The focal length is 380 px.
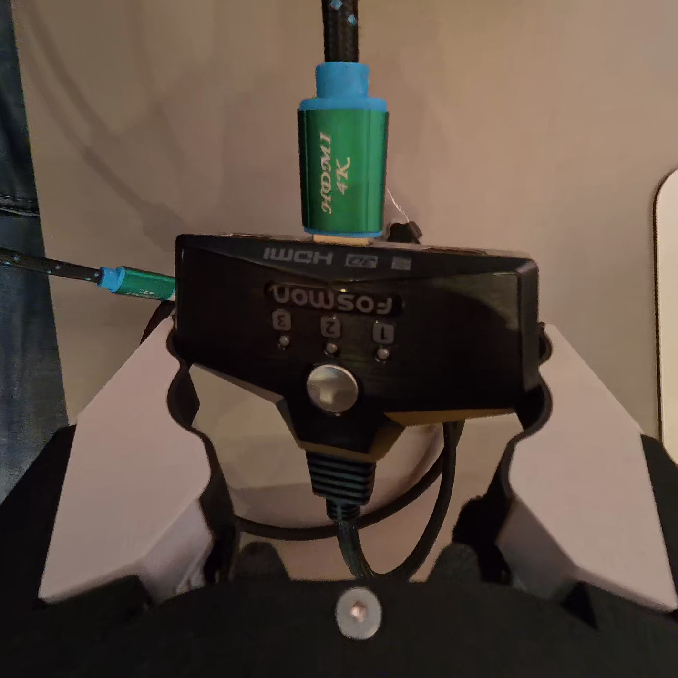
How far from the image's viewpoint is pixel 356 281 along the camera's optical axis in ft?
0.309

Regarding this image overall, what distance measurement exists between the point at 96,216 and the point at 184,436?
0.219m

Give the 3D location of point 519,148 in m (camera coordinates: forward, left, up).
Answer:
(0.260, -0.124, 0.129)

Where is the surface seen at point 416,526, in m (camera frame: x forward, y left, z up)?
(0.270, -0.057, -0.136)

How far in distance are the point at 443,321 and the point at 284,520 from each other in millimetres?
224

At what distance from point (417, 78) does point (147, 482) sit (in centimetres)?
28.0

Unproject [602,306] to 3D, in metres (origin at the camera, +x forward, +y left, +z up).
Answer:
(0.272, -0.193, 0.023)

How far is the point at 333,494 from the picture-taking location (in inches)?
4.73

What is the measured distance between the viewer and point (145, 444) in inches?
3.11

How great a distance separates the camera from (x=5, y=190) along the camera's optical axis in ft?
0.855

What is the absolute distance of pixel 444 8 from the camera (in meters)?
0.251

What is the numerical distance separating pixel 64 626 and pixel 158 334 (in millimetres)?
77

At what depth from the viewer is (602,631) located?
0.159ft

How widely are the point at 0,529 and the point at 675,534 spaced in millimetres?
111

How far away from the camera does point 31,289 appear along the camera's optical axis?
27.0 cm

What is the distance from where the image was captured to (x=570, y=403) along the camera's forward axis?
0.087 metres

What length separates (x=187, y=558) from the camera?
6.6 centimetres
